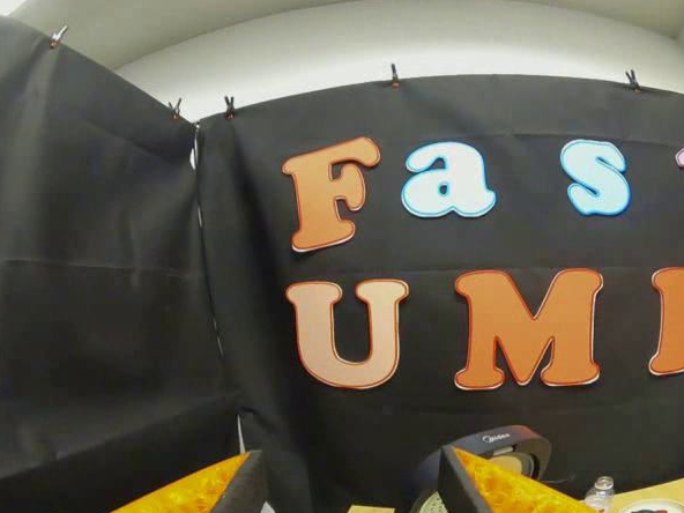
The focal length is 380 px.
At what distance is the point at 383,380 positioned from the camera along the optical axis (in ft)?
2.854

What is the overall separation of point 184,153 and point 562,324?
1.213m

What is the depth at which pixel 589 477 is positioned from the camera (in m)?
0.640

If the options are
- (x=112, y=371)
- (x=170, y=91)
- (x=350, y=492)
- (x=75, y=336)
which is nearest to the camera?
(x=75, y=336)

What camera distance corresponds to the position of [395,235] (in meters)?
0.918

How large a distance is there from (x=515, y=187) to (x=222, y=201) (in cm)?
84.3

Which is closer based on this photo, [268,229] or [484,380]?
[484,380]

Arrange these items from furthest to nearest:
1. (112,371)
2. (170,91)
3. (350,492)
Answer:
1. (170,91)
2. (350,492)
3. (112,371)

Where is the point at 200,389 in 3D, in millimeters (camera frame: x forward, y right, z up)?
(875, -383, -396)

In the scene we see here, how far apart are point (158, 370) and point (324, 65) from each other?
3.809ft

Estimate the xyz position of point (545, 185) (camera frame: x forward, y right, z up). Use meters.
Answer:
(0.825, 0.514, 0.220)

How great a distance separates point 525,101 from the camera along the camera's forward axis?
34.59 inches

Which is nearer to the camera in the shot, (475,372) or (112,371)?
(112,371)

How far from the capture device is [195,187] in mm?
1108

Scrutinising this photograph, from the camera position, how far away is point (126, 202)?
79.0cm

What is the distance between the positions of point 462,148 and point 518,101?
10.13 inches

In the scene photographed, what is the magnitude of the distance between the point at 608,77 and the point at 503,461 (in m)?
1.291

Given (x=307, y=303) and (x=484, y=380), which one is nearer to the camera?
(x=484, y=380)

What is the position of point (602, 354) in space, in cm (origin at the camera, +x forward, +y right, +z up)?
(70.6, 63.6, -24.8)

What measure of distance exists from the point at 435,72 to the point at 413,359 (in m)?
0.965

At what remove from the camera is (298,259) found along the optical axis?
100.2cm

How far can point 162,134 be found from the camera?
971 mm

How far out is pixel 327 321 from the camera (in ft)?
3.101
